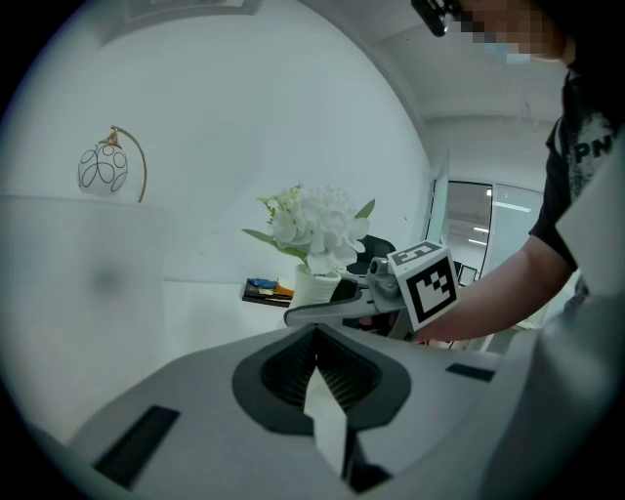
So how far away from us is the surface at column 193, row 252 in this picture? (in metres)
about 0.40 metres
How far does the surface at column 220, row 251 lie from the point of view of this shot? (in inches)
about 18 inches
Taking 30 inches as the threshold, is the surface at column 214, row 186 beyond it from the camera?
nope
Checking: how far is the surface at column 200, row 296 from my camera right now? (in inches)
about 14 inches
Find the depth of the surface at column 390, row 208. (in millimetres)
about 1080 millimetres
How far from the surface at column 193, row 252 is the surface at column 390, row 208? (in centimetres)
about 126 centimetres
